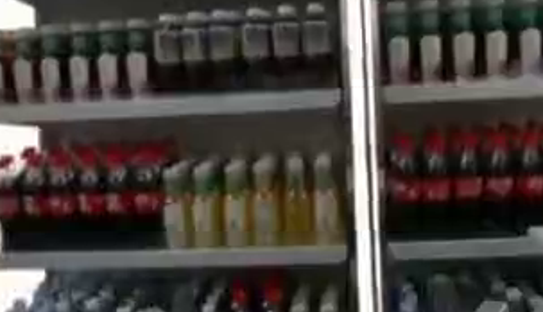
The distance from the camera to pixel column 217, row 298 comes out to 1.49 meters.
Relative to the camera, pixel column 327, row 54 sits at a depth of 1.40 meters.
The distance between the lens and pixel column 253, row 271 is 1.56 meters.
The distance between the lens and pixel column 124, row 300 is 1.53 meters.
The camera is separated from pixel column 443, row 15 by 1.36 meters.
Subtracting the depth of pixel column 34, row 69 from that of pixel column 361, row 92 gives -0.28 meters.
